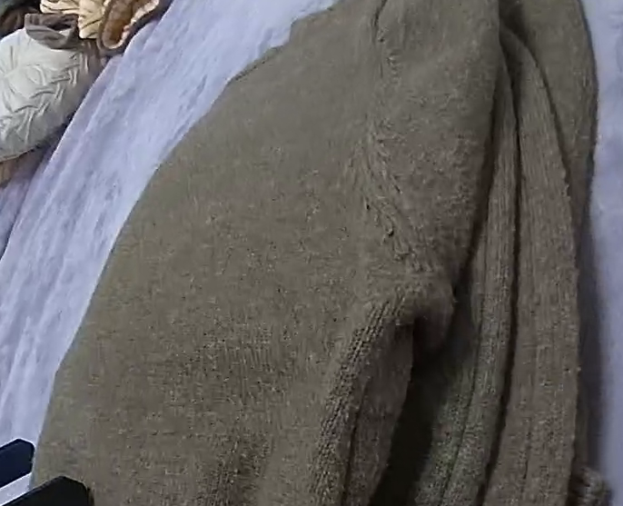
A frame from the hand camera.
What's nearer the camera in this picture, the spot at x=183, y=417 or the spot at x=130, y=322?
The spot at x=183, y=417, it seems.
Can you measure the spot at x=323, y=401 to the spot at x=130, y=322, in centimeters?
Close to 10.7cm.
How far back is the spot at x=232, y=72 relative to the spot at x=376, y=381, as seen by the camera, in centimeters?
The spot at x=232, y=72 is 29.5cm farther back.
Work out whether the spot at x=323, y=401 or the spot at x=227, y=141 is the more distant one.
I think the spot at x=227, y=141.
